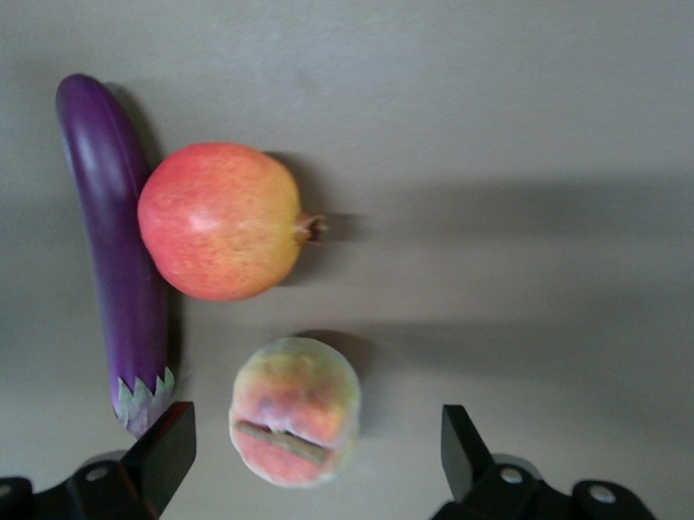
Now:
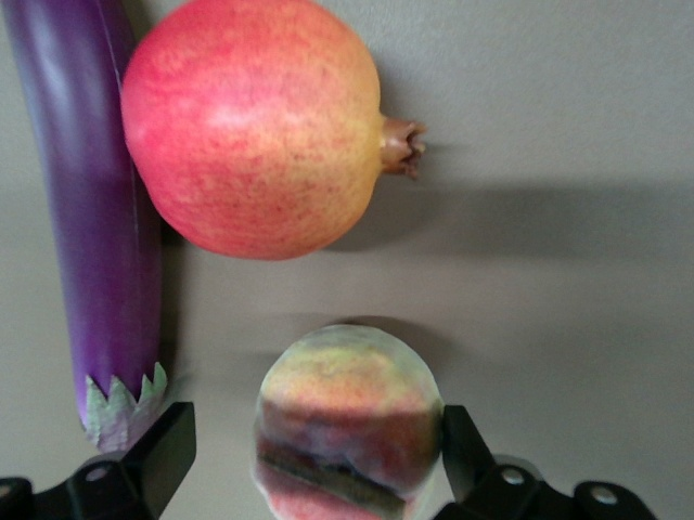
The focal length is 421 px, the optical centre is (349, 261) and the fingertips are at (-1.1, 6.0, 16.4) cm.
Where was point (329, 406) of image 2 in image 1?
[272, 392]
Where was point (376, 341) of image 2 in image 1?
[308, 348]
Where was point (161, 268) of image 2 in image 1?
[166, 302]
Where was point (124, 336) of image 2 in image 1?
[142, 349]
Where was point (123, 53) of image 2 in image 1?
[138, 173]
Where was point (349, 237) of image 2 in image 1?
[294, 279]
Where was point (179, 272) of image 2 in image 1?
[180, 304]
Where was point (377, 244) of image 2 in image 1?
[314, 281]
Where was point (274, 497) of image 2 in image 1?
[245, 453]
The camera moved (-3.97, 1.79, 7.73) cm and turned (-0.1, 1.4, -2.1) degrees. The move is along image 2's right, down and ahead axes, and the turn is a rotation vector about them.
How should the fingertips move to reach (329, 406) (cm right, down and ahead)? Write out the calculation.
Match in image 1: (272, 392)
Lens distortion: small
With the camera's turn undone = (272, 392) rotated by (0.1, -1.4, 2.1) degrees = (257, 389)
Parallax in x = 257 − 329 = -72 px
Pixels from centre = 257 − 349 = -92 px
Depth = (focal length × move right − pixels from centre × move ahead) ÷ parallax = (421 × (-3.97) − (-92) × 7.73) ÷ (-72) = (-1671.37 − (-711.16)) ÷ (-72) = -960.21 ÷ (-72) = 13.3 cm
Right of the camera = (x − centre x) × depth ÷ focal length = (329 − 349) × 13.3 ÷ 421 = -0.6 cm
Down from the camera = (y − centre y) × depth ÷ focal length = (406 − 261) × 13.3 ÷ 421 = 4.6 cm
Offset = (right, down, depth) − fingertips = (-0.6, 4.6, 13.3) − (-1.1, 6.0, 16.4) = (0.5, -1.4, -3.1) cm
If I closed now, would that point be between the fingertips? maybe
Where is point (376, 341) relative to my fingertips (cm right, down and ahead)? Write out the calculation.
Match in image 1: (308, 348)
Lens distortion: small
With the camera's turn undone = (308, 348) rotated by (0.1, -1.4, 2.1) degrees = (294, 346)
Parallax in x = 294 − 376 = -82 px
Pixels from centre = 294 − 349 = -55 px
Depth = (focal length × move right − pixels from centre × move ahead) ÷ parallax = (421 × (-3.97) − (-55) × 7.73) ÷ (-82) = (-1671.37 − (-425.15)) ÷ (-82) = -1246.22 ÷ (-82) = 15.2 cm
Right of the camera = (x − centre x) × depth ÷ focal length = (376 − 349) × 15.2 ÷ 421 = 1.0 cm
Down from the camera = (y − centre y) × depth ÷ focal length = (341 − 261) × 15.2 ÷ 421 = 2.9 cm
Offset = (right, down, depth) − fingertips = (1.0, 2.9, 15.2) − (-1.1, 6.0, 16.4) = (2.1, -3.1, -1.2) cm
If I closed now, would that point be between the fingertips? no
